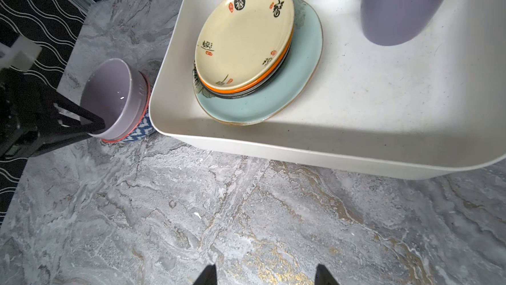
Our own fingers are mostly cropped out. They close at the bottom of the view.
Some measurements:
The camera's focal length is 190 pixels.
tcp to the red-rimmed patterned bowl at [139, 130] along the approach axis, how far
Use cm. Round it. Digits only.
24
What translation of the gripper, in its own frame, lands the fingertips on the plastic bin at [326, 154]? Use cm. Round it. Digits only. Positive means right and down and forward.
5, -2, 9
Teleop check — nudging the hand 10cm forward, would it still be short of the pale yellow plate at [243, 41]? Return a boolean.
True
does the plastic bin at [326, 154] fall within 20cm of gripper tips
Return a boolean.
True
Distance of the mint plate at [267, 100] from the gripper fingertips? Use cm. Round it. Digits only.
21
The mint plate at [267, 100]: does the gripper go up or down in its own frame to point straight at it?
up
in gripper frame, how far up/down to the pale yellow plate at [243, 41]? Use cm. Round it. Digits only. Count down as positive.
-11
